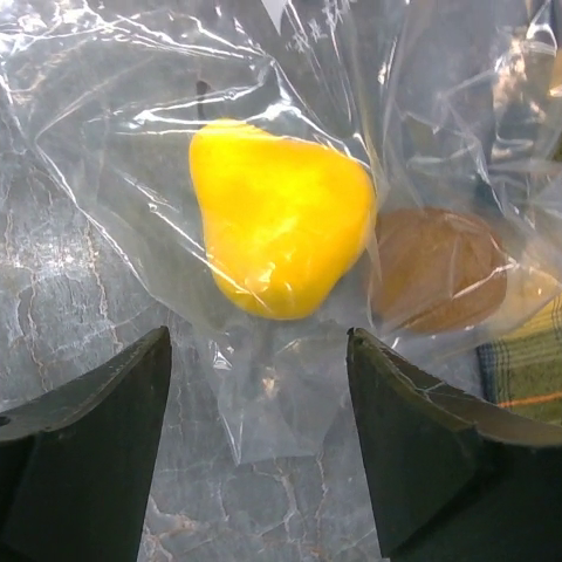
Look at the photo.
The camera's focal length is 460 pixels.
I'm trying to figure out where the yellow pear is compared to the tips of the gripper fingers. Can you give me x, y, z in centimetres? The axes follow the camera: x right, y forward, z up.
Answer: 1.1, 2.4, 4.7
